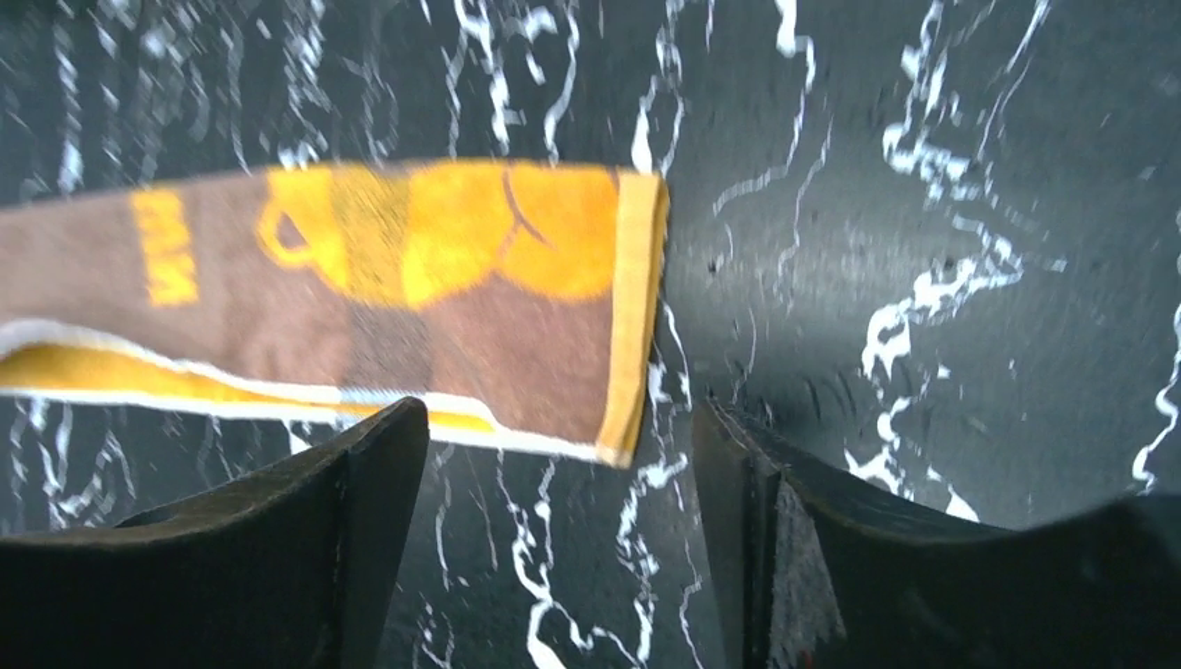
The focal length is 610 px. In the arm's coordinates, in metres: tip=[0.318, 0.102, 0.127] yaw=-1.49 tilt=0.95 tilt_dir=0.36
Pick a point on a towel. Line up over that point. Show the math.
Towel: at (309, 293)
Going straight down, the gripper lands at: (663, 384)
Offset right in the picture ≈ -0.182 m
Offset up in the picture ≈ 0.045 m
Picture right, in the arm's axes = (cos(yaw), sin(yaw)) = (cos(-1.49), sin(-1.49)) = (0.081, -0.997)
Picture up, in the arm's axes = (-sin(yaw), cos(yaw)) = (0.997, 0.081)
Move = offset right · picture right + offset up · picture up = -0.182 · (0.081, -0.997) + 0.045 · (0.997, 0.081) = (0.030, 0.185) m
New position = tip + move = (0.318, 0.102) + (0.030, 0.185) = (0.348, 0.287) m
Distance to move = √(0.030² + 0.185²) = 0.187 m
Lined up to begin with (within 0.02 m)? 0.187 ≥ 0.02, so no
